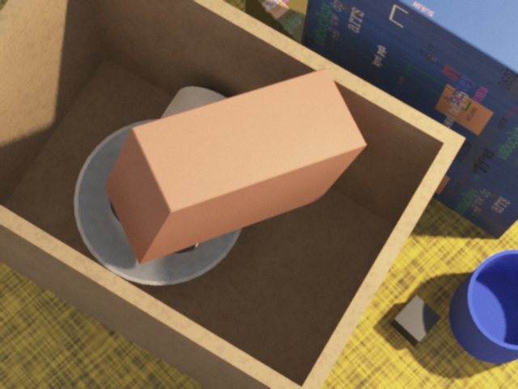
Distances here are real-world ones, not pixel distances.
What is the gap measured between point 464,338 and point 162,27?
333 millimetres

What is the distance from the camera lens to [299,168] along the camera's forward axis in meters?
0.728

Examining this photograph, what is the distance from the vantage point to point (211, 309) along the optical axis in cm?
93.8

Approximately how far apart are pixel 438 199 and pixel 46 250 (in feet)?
1.211

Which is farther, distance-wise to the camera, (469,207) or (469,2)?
(469,207)

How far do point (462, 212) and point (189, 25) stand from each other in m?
0.288

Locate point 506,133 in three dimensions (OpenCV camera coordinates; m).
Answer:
(0.164, -0.040, 0.781)

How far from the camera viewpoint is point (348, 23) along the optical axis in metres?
0.780

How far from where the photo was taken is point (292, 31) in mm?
930

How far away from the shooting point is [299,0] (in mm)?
937

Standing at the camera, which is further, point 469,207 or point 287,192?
point 469,207

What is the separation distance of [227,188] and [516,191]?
253 millimetres

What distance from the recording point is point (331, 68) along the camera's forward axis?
764 mm

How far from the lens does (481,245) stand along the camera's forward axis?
962mm

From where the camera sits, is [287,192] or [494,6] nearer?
[494,6]

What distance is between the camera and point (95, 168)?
944mm

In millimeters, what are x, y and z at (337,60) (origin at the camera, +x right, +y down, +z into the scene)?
(56, -96, 845)
